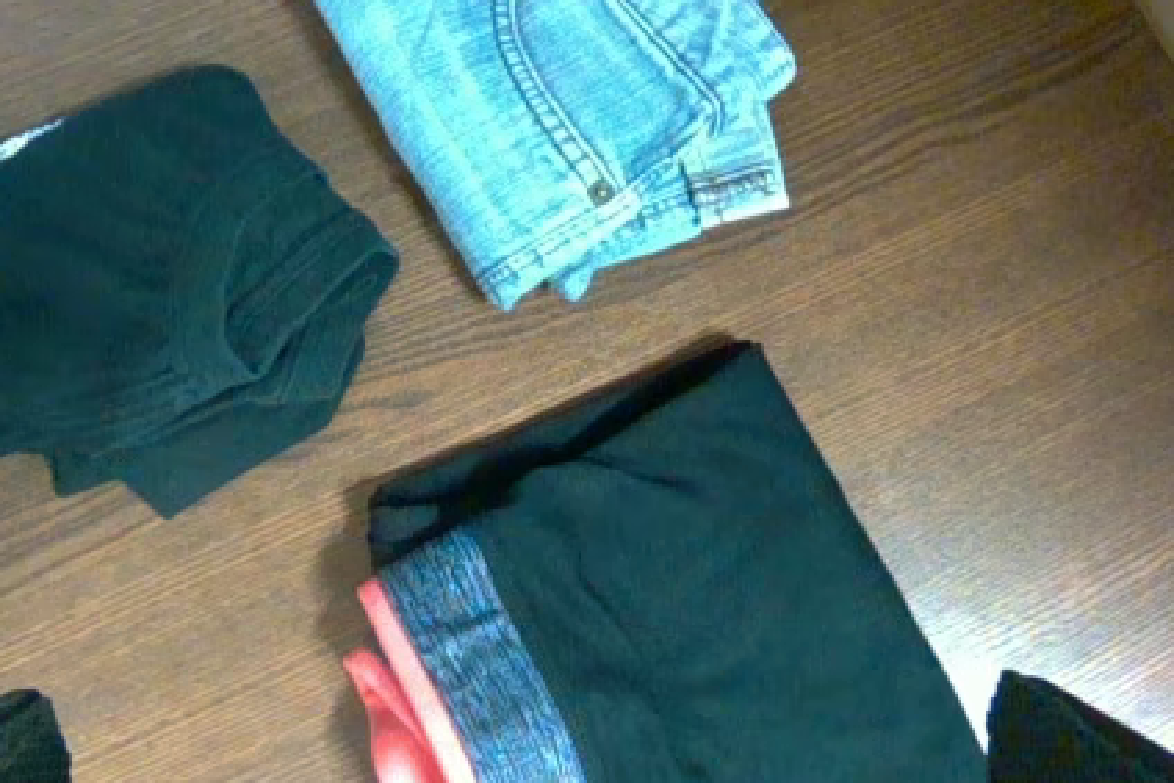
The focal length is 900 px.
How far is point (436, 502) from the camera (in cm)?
35.0
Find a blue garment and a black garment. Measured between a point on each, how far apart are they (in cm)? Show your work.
Blue garment: pixel (569, 53), depth ≈ 35.1 cm
Black garment: pixel (150, 266), depth ≈ 33.8 cm
Offset across the image ≈ 18.0 cm
Depth offset = 35.1 − 33.8 = 1.3 cm
Total distance = √(offset across the image² + depth offset²) = √(18.0² + 1.3²) = 18.0 cm
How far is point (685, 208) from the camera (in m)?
0.352
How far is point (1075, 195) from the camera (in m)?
0.393
